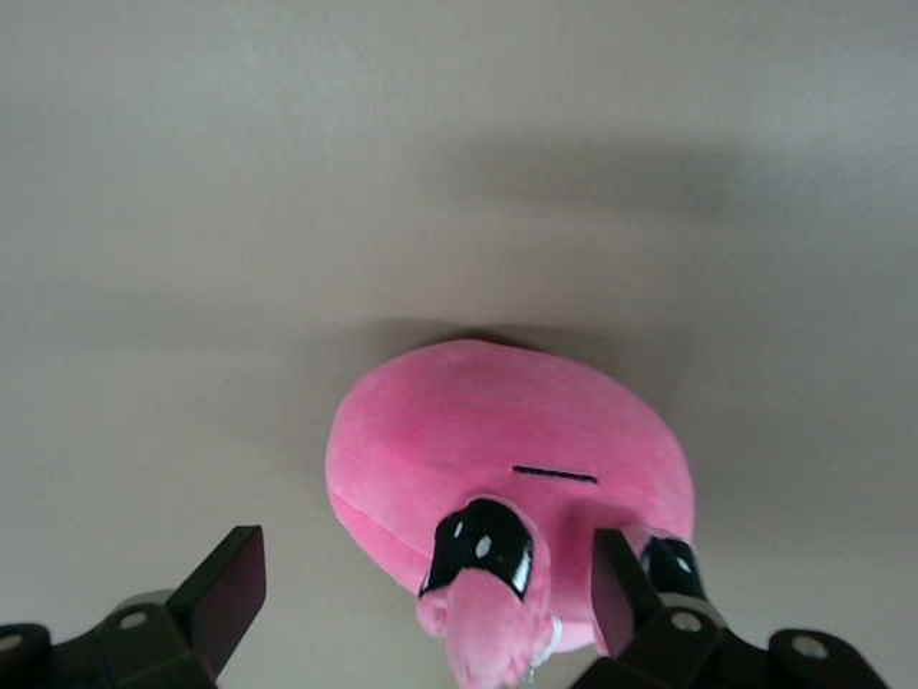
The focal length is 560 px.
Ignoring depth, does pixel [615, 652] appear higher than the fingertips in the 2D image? No
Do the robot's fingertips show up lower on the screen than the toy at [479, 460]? Yes
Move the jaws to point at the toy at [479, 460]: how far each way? Right: 1.7 centimeters; up: 1.5 centimeters
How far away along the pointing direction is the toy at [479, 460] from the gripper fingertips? 5.5 centimeters
